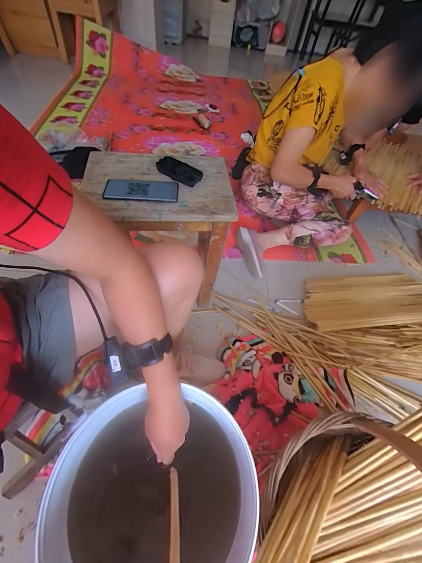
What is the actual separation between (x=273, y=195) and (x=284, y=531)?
1.031 m

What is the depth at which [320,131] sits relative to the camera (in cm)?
88.5

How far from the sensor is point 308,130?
0.852 metres

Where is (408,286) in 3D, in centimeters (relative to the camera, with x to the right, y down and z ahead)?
(82.6, 2.1, 103.9)

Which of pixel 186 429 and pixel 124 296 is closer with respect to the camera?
pixel 124 296

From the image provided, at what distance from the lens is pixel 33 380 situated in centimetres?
39.1

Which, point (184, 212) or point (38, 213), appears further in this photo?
point (184, 212)

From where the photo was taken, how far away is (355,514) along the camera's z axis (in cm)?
44.1

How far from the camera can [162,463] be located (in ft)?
1.399

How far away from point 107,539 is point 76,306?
35.5 cm

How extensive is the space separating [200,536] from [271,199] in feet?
3.482

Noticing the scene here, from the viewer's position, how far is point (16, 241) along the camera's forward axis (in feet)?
0.725

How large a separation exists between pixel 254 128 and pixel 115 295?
1.999 metres

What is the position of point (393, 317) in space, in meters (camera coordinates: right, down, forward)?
(0.658, 0.129, 0.892)

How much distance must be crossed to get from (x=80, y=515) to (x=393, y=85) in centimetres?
182.3

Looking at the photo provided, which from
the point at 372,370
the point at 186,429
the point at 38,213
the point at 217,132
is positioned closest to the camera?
the point at 38,213

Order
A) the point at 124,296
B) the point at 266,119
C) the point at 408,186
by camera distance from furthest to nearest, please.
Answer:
the point at 408,186
the point at 266,119
the point at 124,296

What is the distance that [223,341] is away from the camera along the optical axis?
849 millimetres

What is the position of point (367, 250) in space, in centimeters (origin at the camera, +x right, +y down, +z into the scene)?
(75.3, -14.8, 119.0)

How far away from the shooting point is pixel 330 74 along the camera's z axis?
0.850 meters

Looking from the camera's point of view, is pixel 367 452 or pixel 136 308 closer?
pixel 136 308

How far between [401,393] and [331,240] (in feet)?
1.948

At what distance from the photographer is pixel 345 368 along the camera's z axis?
80.0 centimetres
